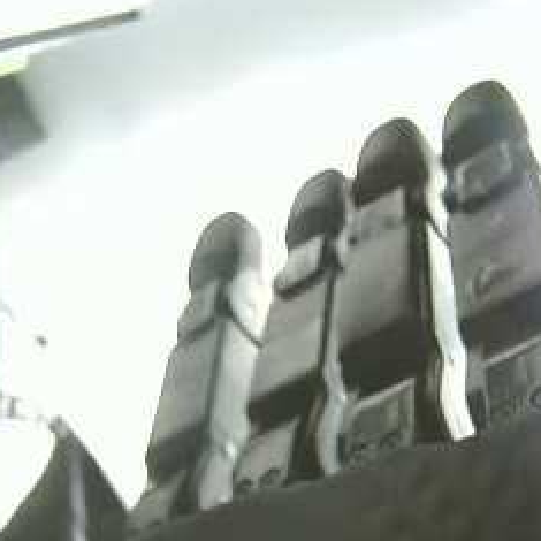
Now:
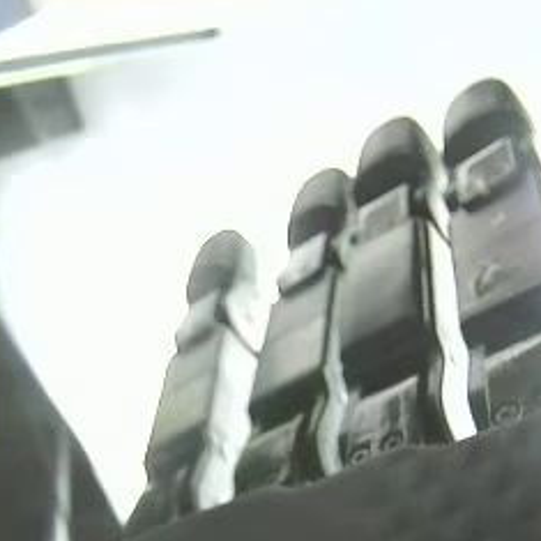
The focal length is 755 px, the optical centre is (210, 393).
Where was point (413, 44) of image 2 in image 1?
[351, 7]
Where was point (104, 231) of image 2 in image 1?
[82, 234]
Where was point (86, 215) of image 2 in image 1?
[62, 221]
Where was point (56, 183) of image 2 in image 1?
[29, 192]
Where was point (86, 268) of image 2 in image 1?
[69, 273]
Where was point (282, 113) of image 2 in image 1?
[234, 94]
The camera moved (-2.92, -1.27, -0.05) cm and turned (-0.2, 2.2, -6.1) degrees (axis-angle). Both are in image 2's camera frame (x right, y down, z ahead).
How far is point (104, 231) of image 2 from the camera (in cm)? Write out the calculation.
In image 1: (82, 234)
Lens distortion: small
Without the rotation = (82, 234) rotated by (0.2, -2.2, 6.1) degrees = (70, 216)
Shift in x = 70 - 104 = -34 px
Pixels from centre = 70 - 210 = -140 px
Depth = (focal length * move right - pixels from centre * move ahead) / shift = (755 * (-2.92) - (-140) * (-0.05)) / (-34) = (-2204.6 - 7) / (-34) = -2211.6 / (-34) = 65.0 cm
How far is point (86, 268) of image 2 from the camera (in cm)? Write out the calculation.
In image 1: (69, 273)
Lens distortion: small
Without the rotation = (69, 273) rotated by (0.2, -2.2, 6.1) degrees = (53, 253)
Shift in x = 53 - 86 = -33 px
Pixels from centre = 53 - 210 = -157 px
Depth = (focal length * move right - pixels from centre * move ahead) / shift = (755 * (-2.92) - (-157) * (-0.05)) / (-33) = (-2204.6 - 7.85) / (-33) = -2212.45 / (-33) = 67.0 cm
